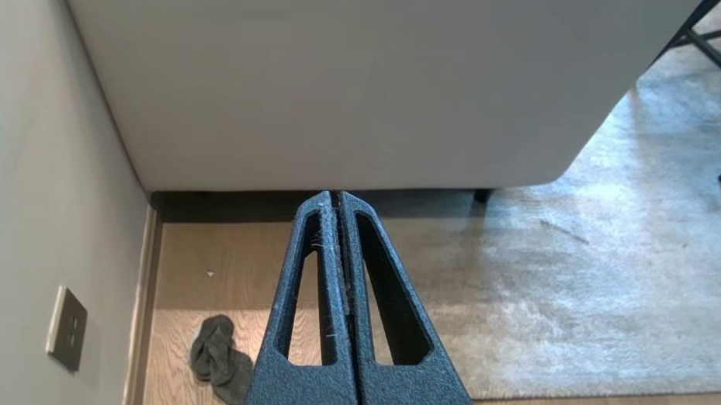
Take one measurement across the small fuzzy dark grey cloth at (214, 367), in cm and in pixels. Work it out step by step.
Actual size ~ 10.2 cm
Endpoints: (196, 377), (245, 353)
Apparent size = sqrt((245 - 196)**2 + (377 - 353)**2) = 55 px
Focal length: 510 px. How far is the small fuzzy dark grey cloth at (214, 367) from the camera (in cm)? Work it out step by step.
Depth = focal length * actual size / apparent size = 510 * 10.2 / 55 = 94.6 cm
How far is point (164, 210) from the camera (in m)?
1.145
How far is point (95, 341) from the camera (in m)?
0.741
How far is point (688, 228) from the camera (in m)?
1.147
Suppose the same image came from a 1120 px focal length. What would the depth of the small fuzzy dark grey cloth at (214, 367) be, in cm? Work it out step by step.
Depth = focal length * actual size / apparent size = 1120 * 10.2 / 55 = 207.7 cm
